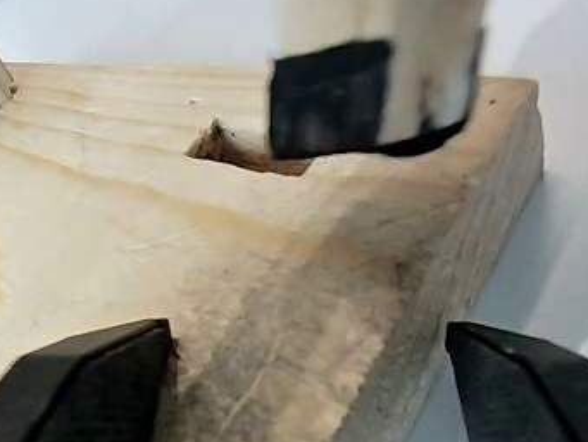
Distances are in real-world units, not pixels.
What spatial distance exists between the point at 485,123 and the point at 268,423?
7.5 centimetres

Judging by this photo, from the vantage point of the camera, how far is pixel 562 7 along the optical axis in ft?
0.572

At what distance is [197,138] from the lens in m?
0.157

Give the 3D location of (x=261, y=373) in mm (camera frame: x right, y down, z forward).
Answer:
(-6, 26, 86)

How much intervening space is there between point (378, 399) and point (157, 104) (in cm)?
12.5

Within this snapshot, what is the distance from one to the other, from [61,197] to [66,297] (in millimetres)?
39

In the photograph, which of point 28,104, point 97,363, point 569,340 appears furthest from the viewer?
point 28,104

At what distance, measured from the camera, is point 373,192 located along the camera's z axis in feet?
0.366

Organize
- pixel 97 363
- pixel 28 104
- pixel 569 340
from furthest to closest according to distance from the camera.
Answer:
pixel 28 104 → pixel 569 340 → pixel 97 363

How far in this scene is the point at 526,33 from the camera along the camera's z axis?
0.174 m

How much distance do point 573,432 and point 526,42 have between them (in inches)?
5.68

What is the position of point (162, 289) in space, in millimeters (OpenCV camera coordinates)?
(-28, 14, 109)

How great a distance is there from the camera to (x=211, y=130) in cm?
15.9

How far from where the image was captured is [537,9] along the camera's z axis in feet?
0.588

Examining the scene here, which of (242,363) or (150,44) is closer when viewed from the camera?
(242,363)

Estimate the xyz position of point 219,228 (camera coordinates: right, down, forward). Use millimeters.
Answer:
(-16, 2, 115)

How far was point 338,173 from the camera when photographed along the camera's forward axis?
0.119 meters

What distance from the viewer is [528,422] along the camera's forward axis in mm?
65

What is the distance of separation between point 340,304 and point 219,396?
0.088 feet

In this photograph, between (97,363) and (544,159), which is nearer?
(97,363)

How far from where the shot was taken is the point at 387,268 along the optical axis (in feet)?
0.319

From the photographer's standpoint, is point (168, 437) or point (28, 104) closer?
point (168, 437)
